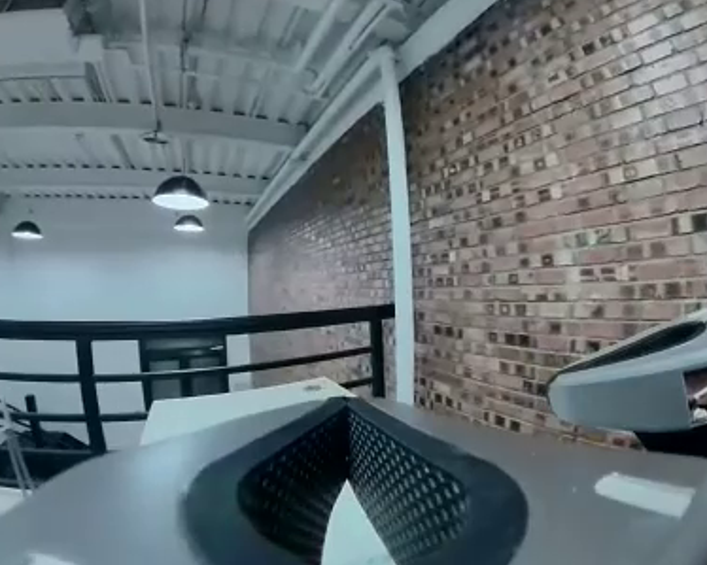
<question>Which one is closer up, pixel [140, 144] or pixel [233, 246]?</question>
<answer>pixel [140, 144]</answer>
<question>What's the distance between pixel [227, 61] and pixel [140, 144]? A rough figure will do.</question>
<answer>2.0 metres</answer>
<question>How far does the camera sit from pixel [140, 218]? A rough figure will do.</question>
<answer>4.7 metres</answer>
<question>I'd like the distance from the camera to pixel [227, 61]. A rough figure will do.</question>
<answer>1.8 metres</answer>
